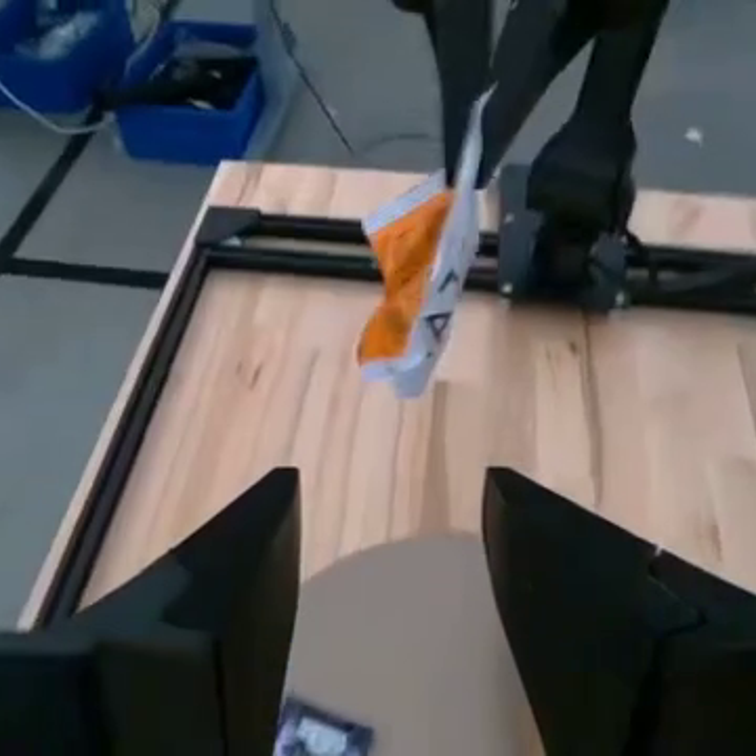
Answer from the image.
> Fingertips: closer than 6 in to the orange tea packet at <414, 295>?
yes
